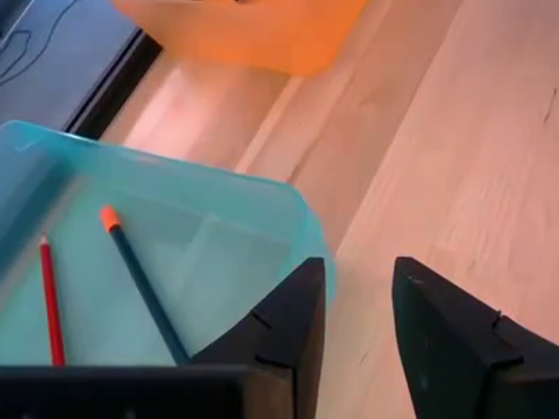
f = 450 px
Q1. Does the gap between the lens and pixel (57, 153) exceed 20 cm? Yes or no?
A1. yes

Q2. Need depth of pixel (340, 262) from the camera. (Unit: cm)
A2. 23.9 cm

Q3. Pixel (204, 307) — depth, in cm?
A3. 26.3 cm

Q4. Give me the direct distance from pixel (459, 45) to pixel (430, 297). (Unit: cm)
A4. 23.9 cm

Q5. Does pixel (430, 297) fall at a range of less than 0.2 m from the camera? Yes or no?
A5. yes

